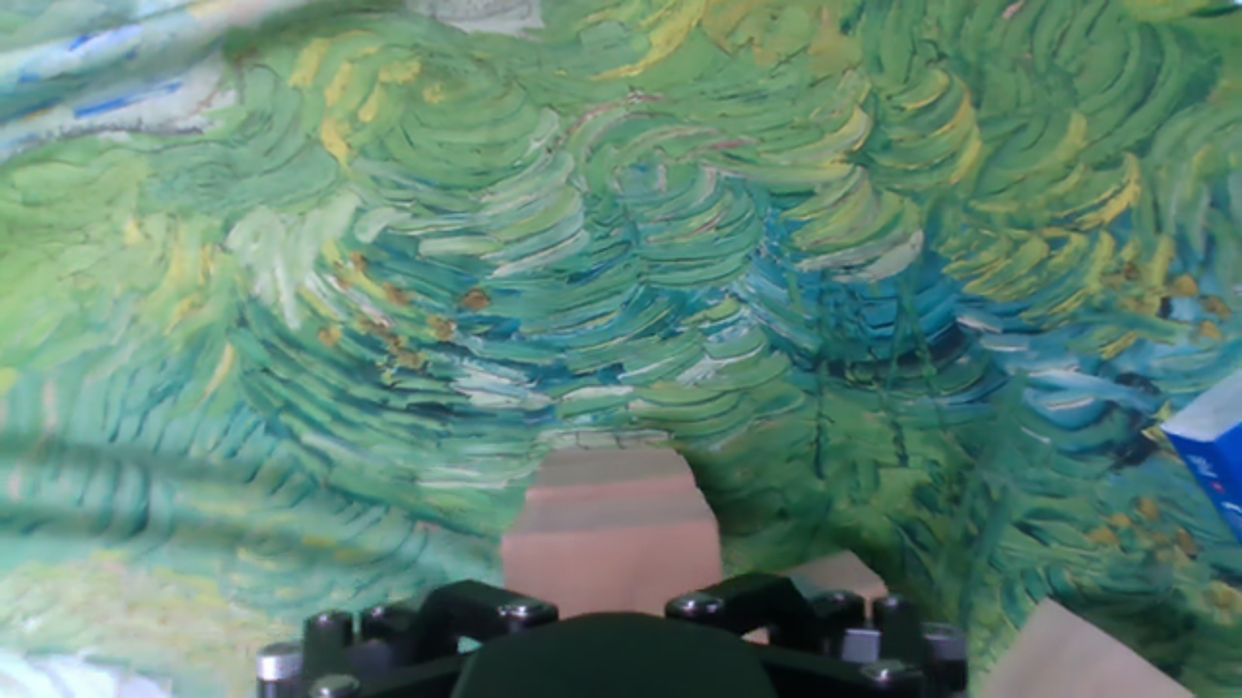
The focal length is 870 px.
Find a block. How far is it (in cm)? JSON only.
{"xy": [610, 545], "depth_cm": 24.0}
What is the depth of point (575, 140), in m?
0.41
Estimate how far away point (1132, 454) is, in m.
0.41
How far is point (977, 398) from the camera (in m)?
0.41
